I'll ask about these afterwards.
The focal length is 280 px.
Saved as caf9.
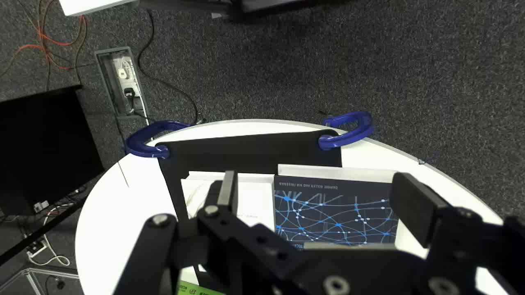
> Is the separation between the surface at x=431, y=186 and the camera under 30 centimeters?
No.
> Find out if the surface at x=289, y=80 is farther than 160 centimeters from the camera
No.
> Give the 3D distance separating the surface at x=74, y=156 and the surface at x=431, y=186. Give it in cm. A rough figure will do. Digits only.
163
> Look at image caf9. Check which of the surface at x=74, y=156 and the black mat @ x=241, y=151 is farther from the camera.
surface at x=74, y=156
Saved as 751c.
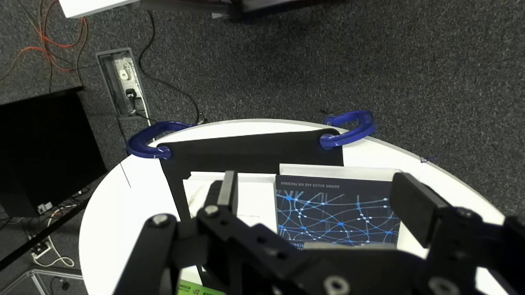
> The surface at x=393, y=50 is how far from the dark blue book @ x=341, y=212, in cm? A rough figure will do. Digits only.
83
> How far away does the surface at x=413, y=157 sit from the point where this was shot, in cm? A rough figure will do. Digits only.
47
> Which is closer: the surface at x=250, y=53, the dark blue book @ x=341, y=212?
dark blue book @ x=341, y=212
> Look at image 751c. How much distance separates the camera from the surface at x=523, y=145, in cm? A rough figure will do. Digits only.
109
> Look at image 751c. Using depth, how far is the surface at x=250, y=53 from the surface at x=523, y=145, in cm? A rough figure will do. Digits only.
113
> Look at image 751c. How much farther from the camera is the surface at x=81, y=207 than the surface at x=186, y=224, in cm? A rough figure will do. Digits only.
139
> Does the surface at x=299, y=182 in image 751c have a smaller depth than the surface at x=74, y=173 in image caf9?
Yes.
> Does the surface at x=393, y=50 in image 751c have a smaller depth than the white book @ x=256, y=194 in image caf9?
No.
